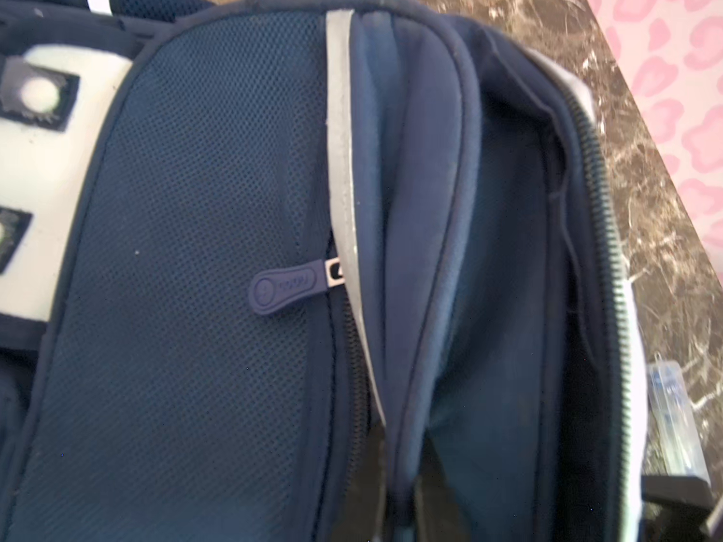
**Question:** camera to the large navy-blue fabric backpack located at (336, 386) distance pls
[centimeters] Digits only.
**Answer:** 11.4

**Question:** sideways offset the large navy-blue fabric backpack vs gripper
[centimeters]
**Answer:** left 2.2

